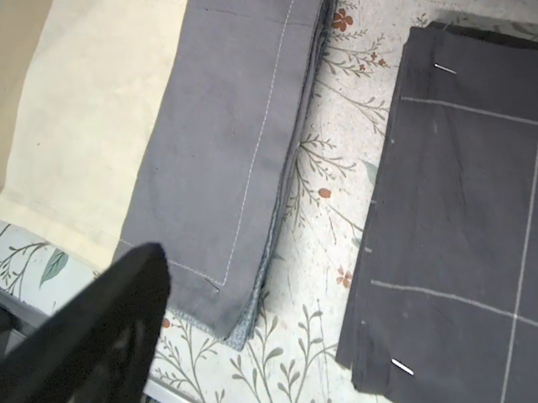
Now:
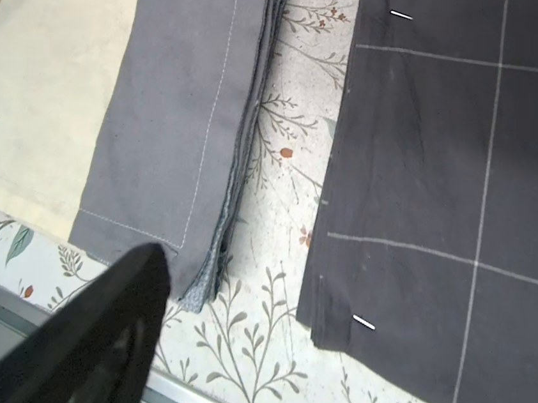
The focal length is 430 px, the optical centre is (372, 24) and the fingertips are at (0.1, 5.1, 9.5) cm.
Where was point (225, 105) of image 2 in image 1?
[268, 147]
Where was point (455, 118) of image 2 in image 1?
[497, 173]
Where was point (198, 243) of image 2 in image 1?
[240, 282]
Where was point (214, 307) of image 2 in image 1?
[251, 342]
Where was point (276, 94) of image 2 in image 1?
[315, 134]
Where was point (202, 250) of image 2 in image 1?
[245, 289]
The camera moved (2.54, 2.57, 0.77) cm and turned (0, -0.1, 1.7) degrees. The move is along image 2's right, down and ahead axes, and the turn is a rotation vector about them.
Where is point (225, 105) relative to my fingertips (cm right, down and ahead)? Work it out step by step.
In image 1: (268, 147)
Lens distortion: small
Without the rotation = (268, 147) rotated by (0, 0.1, -1.7) degrees = (272, 150)
Shift in x = 272 - 225 = 47 px
Pixels from centre = 272 - 372 = -100 px
Depth = (focal length * move right - pixels from centre * move ahead) / shift = (430 * 2.54 - (-100) * 0.77) / 47 = (1092.2 - (-77)) / 47 = 1169.2 / 47 = 24.9 cm
Right of the camera: about -8.5 cm
Down from the camera: about 4.4 cm
Offset = (right, down, depth) - fingertips = (-8.5, 4.4, 24.9) - (0.1, 5.1, 9.5) = (-8.6, -0.7, 15.4) cm
Would closing now pinch that exact spot? no
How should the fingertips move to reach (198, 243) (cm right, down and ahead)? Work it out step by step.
In image 1: (240, 282)
Lens distortion: small
Without the rotation = (240, 282) rotated by (0, 0.1, -1.7) degrees = (249, 286)
Shift in x = 249 - 198 = 51 px
Pixels from centre = 249 - 372 = -123 px
Depth = (focal length * move right - pixels from centre * move ahead) / shift = (430 * 2.54 - (-123) * 0.77) / 51 = (1092.2 - (-94.71)) / 51 = 1186.91 / 51 = 23.3 cm
Right of the camera: about -9.5 cm
Down from the camera: about 11.1 cm
Offset = (right, down, depth) - fingertips = (-9.5, 11.1, 23.3) - (0.1, 5.1, 9.5) = (-9.6, 6.0, 13.8) cm
Would closing now pinch that exact spot? no
